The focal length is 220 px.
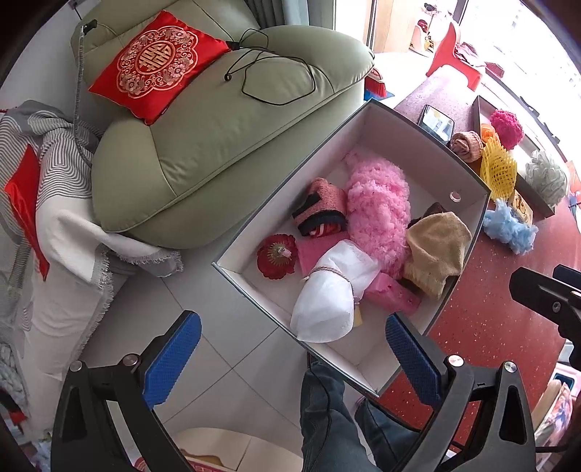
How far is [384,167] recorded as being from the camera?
0.240 metres

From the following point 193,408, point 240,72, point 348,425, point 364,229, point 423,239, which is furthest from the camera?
point 193,408

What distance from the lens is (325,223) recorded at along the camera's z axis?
0.851 feet

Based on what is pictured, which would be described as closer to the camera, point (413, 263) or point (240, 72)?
point (413, 263)

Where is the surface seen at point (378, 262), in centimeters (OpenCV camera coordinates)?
(9.2, 1.5, 22.7)

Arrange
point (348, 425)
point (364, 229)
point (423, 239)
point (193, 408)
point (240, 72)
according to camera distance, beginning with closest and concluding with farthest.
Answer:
point (423, 239), point (364, 229), point (348, 425), point (240, 72), point (193, 408)

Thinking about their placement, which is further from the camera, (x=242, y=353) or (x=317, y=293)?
(x=242, y=353)

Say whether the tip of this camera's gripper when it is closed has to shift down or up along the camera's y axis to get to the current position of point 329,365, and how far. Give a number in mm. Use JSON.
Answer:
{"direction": "down", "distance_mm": 66}

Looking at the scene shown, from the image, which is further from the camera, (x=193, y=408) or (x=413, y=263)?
(x=193, y=408)

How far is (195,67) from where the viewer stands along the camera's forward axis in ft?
1.727

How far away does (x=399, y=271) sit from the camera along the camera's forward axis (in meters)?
0.226

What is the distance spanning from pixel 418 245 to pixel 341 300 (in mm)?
105

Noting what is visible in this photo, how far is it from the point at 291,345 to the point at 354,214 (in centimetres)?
68.0

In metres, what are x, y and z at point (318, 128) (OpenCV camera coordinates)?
(0.081, -0.375, 0.629)

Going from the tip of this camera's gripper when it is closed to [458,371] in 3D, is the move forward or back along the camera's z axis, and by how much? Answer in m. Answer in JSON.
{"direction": "back", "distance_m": 0.076}

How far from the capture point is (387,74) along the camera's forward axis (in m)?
1.063

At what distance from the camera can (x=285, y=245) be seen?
0.258 metres

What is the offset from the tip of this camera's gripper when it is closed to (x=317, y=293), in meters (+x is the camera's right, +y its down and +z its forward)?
(0.021, 0.003, 0.053)

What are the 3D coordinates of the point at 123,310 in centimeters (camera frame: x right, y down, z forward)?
(-83.9, 31.1, 84.8)

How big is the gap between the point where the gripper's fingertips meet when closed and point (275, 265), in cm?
12.2

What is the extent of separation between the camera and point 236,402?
0.744 metres

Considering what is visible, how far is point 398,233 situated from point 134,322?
3.712 ft

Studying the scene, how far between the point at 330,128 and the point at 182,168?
0.478m

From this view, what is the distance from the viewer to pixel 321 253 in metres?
0.271

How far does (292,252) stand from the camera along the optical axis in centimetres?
26.2

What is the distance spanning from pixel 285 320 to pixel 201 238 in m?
0.560

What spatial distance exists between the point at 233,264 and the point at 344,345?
0.563 feet
